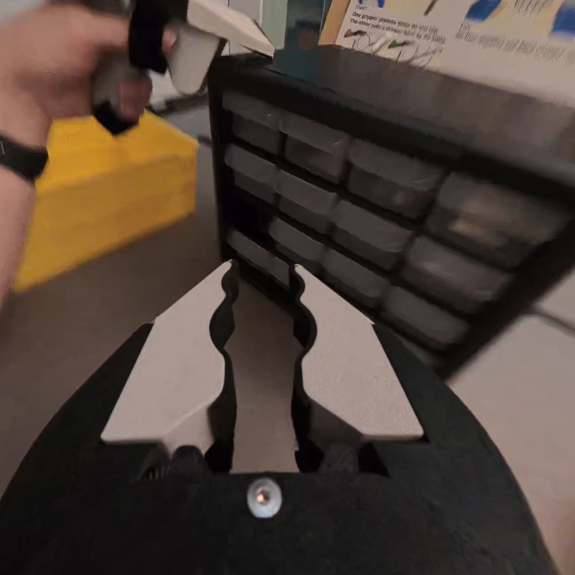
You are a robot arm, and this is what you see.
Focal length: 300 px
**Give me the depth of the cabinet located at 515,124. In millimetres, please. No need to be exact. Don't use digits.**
one hundred seventy-four millimetres

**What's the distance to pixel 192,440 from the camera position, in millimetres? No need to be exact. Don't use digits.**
sixty-six millimetres

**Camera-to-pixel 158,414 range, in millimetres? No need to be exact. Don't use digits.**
sixty-six millimetres

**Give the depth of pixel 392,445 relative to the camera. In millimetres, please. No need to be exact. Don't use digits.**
sixty-three millimetres

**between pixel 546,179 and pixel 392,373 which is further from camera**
pixel 546,179

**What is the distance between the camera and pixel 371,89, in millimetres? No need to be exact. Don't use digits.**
one hundred ninety-six millimetres

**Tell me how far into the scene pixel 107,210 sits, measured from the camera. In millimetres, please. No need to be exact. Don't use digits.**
three hundred thirty-six millimetres

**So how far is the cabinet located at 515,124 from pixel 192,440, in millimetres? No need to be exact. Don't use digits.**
two hundred twenty millimetres

